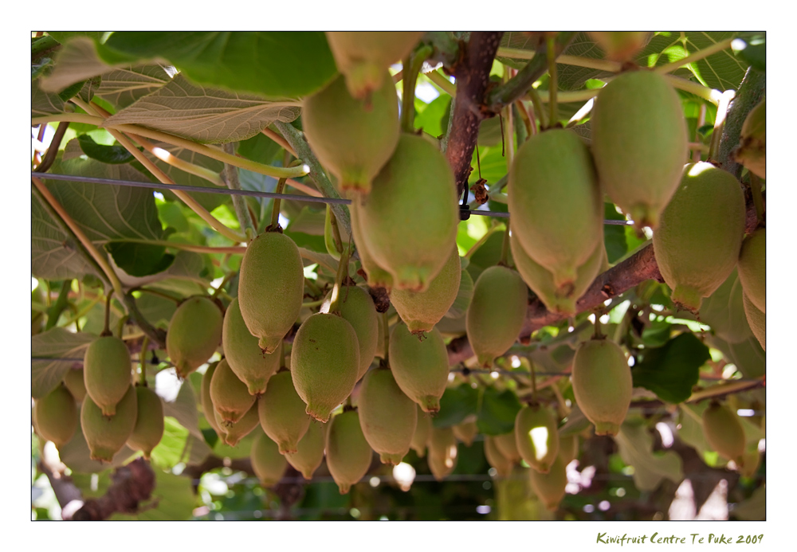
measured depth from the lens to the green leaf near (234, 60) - 42.7 cm
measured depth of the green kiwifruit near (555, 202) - 41.2 cm
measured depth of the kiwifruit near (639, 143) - 41.6 cm
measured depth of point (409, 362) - 63.7 cm
